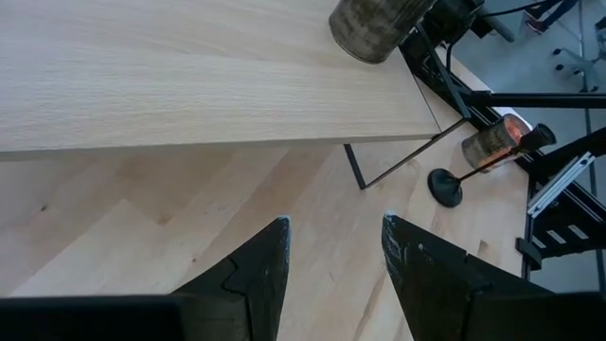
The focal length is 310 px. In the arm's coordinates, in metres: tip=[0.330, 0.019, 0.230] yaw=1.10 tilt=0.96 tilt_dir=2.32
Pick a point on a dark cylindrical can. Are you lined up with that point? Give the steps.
Dark cylindrical can: pixel (371, 24)
Spot straight below the gripper: (206, 305)
Offset right in the picture ≈ 0.076 m
Offset up in the picture ≈ 0.224 m
Picture right, in the arm's axes = (cos(yaw), sin(yaw)) = (cos(1.10), sin(1.10)) = (0.454, 0.891)
Picture up, in the arm's axes = (-sin(yaw), cos(yaw)) = (-0.891, 0.454)
Move = offset right * picture right + offset up * picture up = 0.076 * (0.454, 0.891) + 0.224 * (-0.891, 0.454) = (-0.165, 0.169) m
Target = tip + move = (0.330, 0.019) + (-0.165, 0.169) = (0.165, 0.188) m
Distance to move = sqrt((-0.165)^2 + 0.169^2) = 0.236 m
Lined up (within 0.02 m)? 0.236 >= 0.02, so no
